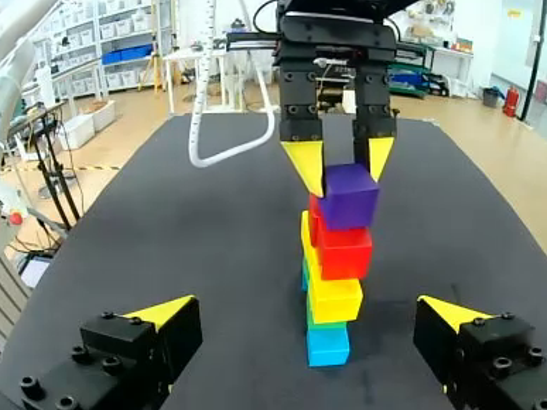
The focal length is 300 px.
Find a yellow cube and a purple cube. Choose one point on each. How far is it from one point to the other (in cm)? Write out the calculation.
Yellow cube: at (335, 301), depth ≈ 18.3 cm
Purple cube: at (352, 191), depth ≈ 17.6 cm
Offset across the image ≈ 7.1 cm
Depth offset = 18.3 - 17.6 = 0.7 cm
Total distance = sqrt(offset across the image^2 + depth offset^2) = sqrt(7.1^2 + 0.7^2) = 7.1 cm
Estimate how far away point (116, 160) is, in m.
1.983
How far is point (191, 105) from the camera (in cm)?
300.0
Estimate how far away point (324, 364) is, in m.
0.218
